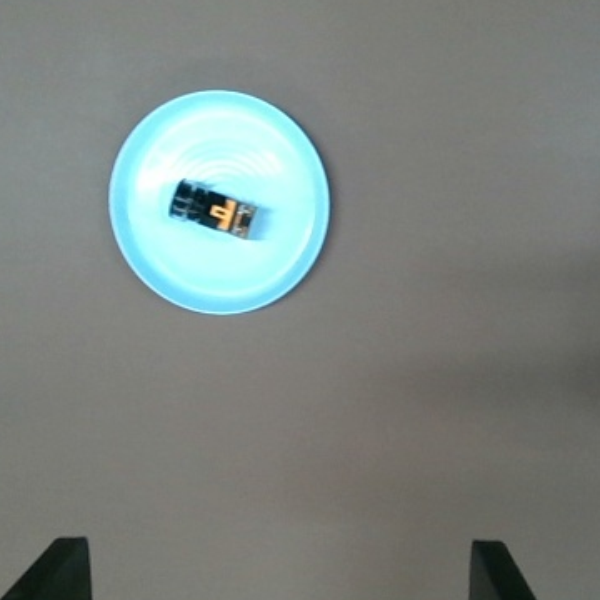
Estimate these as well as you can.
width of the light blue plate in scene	0.187 meters
